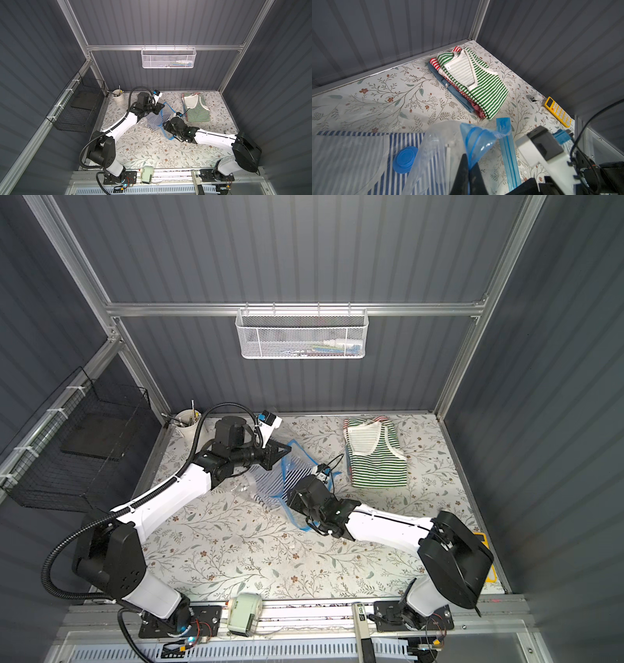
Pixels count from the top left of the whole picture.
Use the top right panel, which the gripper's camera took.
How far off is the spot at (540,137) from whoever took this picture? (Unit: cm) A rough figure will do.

13

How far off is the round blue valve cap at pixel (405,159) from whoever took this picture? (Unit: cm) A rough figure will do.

24

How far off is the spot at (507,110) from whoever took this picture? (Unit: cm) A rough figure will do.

45

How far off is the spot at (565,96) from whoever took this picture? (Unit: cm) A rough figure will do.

57

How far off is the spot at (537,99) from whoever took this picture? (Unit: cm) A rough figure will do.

51

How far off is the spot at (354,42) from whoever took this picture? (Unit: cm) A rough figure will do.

30

